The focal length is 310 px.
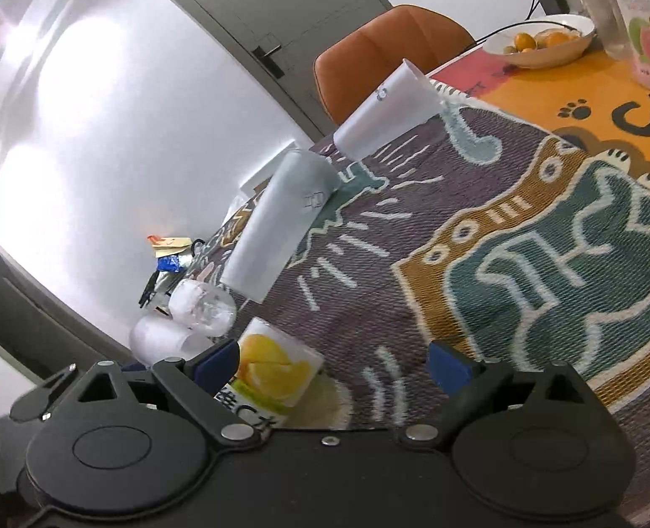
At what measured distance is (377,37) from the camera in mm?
696

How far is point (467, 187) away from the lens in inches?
9.61

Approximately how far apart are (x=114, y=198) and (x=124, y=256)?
47.3 centimetres

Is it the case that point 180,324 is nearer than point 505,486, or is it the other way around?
point 505,486

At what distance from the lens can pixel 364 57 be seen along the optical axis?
28.17 inches

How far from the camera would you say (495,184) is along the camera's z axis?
223mm

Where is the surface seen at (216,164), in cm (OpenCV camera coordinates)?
(-65.0, -59.4, 173.9)

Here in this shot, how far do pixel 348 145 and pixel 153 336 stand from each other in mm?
363

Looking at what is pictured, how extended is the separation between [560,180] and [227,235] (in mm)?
547

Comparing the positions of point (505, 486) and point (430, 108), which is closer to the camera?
point (505, 486)

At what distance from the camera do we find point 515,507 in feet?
0.099

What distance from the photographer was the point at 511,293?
15.9cm

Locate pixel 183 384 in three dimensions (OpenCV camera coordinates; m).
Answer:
(-0.038, 0.032, 0.075)

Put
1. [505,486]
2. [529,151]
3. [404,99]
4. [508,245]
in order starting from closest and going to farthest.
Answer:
[505,486], [508,245], [529,151], [404,99]

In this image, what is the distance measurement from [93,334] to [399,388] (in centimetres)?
294.3

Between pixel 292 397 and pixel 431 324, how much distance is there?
10.2 cm

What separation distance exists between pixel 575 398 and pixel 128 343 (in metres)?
3.137

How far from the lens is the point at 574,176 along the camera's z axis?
0.156 metres

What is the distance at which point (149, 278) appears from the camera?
213.9 centimetres

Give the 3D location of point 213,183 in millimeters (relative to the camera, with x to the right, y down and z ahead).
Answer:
(-687, -494, 1805)

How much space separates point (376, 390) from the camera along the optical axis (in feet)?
0.610

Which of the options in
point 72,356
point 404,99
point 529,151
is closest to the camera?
point 529,151

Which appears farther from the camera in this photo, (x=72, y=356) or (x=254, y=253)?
(x=72, y=356)
